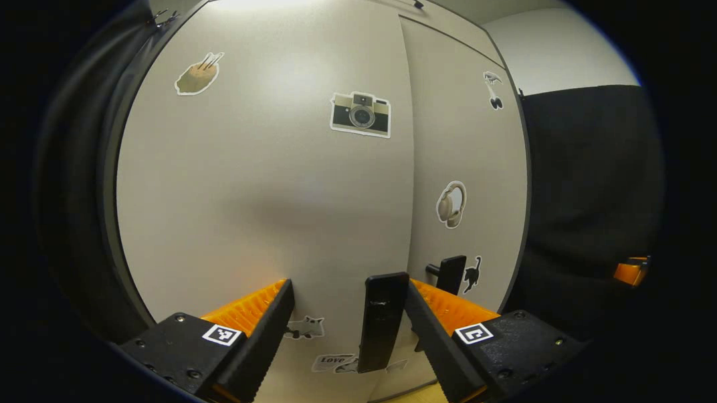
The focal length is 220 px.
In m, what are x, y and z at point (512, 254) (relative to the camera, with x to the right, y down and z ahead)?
(0.245, 0.100, 0.266)

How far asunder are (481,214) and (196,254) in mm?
294

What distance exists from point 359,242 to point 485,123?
0.238 meters

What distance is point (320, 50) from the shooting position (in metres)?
0.146

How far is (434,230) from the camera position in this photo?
20.5cm

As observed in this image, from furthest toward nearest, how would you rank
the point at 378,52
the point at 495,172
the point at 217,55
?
the point at 495,172
the point at 378,52
the point at 217,55

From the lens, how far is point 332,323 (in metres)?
0.162

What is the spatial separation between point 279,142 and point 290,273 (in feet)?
0.367

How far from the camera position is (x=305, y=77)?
14.4 cm

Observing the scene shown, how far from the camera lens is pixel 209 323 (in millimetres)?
64

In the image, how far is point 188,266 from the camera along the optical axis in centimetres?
12.1

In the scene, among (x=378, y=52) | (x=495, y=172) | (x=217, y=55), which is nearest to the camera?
(x=217, y=55)

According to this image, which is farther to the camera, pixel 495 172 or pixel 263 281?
pixel 495 172

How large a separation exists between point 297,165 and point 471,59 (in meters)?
0.329

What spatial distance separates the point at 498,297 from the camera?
0.267 m

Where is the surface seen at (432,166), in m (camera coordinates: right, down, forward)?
(0.074, -0.038, 0.201)

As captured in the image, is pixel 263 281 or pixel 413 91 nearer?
pixel 263 281

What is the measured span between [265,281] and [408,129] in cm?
18.7

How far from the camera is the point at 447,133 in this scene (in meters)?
0.207

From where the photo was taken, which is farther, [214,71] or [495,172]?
[495,172]

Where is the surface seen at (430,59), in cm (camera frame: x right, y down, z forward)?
(9.5, -20.2, 20.2)

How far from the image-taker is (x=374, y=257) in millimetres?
170

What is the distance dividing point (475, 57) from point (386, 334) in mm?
442
